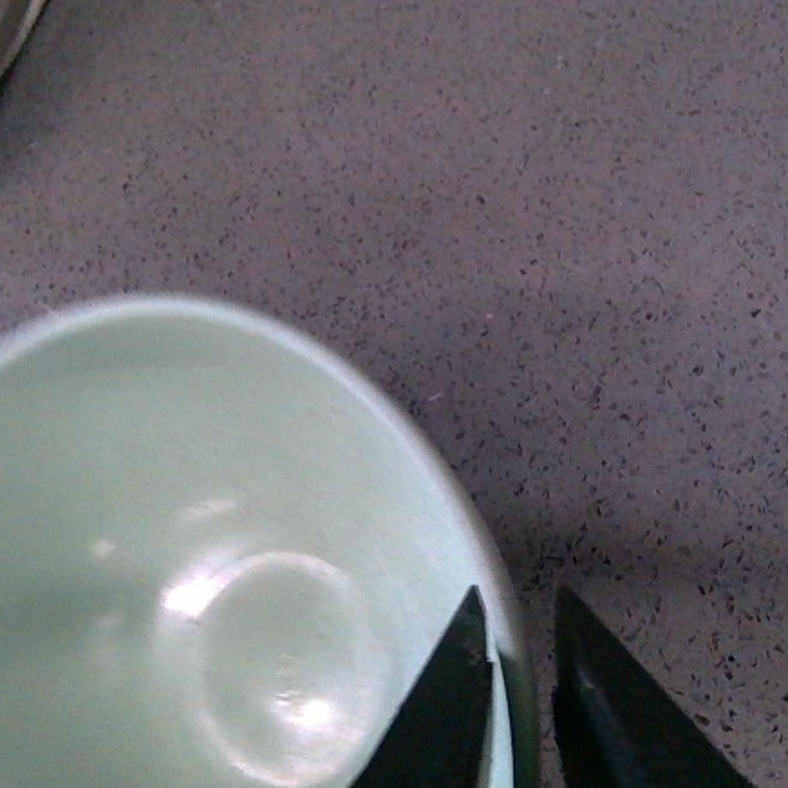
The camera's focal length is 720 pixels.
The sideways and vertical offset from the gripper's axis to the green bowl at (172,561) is 69 millimetres to the left and 35 millimetres down.
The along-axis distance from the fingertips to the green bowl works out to 51 millimetres.
